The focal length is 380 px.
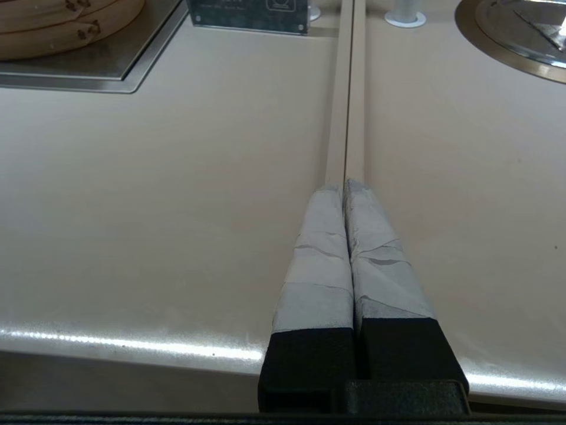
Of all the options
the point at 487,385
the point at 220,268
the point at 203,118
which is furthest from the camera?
the point at 203,118

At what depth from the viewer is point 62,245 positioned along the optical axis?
28.8 centimetres

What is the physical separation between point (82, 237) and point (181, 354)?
12.7cm

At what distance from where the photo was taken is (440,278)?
0.842 ft

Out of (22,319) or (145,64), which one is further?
(145,64)

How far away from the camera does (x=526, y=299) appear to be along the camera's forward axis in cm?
24.3

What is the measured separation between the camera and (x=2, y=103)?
42.1 cm

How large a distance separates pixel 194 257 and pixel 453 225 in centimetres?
19.5

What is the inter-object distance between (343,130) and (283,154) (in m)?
0.057

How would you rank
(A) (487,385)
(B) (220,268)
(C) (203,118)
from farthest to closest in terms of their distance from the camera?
(C) (203,118)
(B) (220,268)
(A) (487,385)

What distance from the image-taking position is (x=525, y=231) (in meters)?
0.280

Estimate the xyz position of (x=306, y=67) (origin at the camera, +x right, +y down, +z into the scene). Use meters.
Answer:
(0.027, -0.165, 0.438)

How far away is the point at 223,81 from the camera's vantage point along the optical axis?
1.403 feet

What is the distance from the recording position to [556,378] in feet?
0.685

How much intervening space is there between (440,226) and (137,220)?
0.232m

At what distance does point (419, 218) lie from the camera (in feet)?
0.962

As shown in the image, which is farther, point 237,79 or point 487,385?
point 237,79

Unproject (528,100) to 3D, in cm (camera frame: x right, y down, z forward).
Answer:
(26.1, -12.0, 39.1)

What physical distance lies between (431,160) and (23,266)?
1.083 ft

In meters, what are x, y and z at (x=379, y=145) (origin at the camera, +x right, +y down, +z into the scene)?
(0.091, -0.062, 0.353)

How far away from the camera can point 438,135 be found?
0.360m

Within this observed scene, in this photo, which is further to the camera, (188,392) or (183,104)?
(183,104)

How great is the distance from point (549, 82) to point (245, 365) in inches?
17.29
